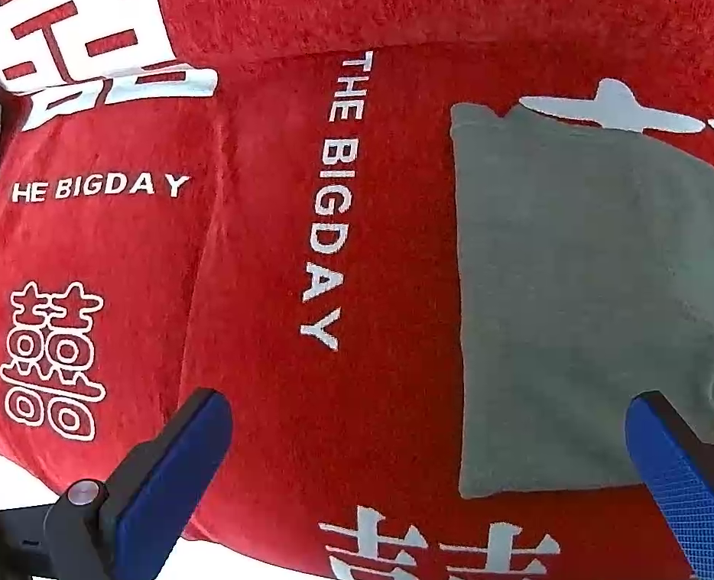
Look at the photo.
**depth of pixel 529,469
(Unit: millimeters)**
280 mm.

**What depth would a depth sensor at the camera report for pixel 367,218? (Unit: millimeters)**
388 mm.

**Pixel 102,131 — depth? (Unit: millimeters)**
496 mm.

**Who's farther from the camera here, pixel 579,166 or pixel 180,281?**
Pixel 180,281.

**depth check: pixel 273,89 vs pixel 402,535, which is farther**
Pixel 273,89.

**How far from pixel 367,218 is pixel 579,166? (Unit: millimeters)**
177 mm.

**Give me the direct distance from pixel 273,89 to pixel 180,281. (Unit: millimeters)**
223 mm.

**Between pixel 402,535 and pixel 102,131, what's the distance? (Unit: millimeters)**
542 mm.

